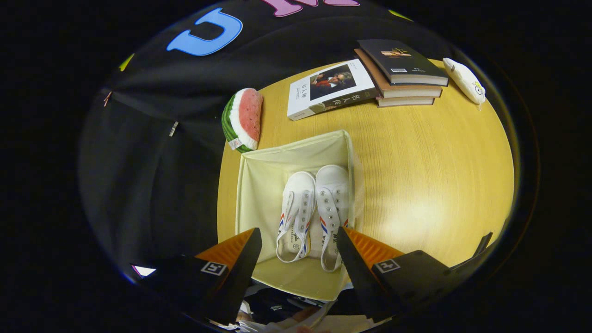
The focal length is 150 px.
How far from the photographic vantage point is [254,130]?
484 mm

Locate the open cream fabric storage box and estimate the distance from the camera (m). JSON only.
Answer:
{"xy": [259, 185], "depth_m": 0.303}

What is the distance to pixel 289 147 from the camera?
22.6 cm

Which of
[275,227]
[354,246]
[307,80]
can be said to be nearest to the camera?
[354,246]

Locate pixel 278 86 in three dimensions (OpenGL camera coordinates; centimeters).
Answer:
(-8.9, 41.6, -54.3)

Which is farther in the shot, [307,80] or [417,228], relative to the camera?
[307,80]

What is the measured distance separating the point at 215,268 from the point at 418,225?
0.35 m

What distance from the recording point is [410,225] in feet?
0.80

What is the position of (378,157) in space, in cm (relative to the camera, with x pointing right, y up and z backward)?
(18.0, 4.0, -31.2)

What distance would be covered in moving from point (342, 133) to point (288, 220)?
244 mm

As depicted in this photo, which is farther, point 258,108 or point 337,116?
point 258,108

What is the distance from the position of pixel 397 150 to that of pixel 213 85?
2.822ft

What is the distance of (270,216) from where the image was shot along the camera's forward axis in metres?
0.33

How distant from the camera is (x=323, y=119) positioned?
0.40 metres

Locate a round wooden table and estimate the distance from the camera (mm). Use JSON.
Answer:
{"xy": [429, 185], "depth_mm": 236}

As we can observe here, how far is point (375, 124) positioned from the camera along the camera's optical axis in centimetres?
32.6

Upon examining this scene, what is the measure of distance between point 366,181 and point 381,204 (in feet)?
0.22

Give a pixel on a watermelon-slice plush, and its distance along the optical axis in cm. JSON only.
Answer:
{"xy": [243, 119], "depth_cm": 45.3}

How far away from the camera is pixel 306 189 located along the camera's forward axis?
13.18 inches

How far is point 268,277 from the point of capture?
0.700 feet

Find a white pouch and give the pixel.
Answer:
(465, 80)

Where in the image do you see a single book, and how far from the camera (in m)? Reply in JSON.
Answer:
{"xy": [331, 88], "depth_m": 0.339}
